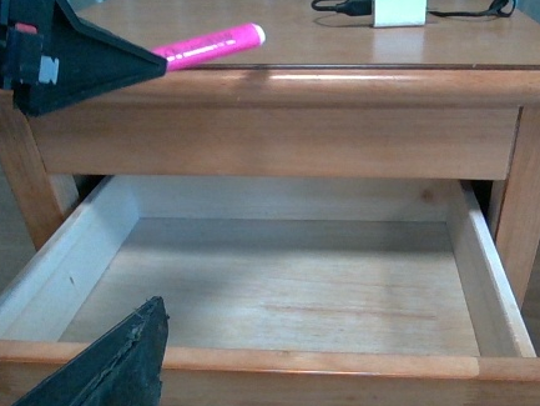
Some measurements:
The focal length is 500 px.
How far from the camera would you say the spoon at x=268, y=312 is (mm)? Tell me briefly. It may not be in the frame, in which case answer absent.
absent
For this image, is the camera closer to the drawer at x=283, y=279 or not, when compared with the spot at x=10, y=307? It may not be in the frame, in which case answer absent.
no
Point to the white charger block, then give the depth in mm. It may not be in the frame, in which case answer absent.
x=399, y=3, 428 mm
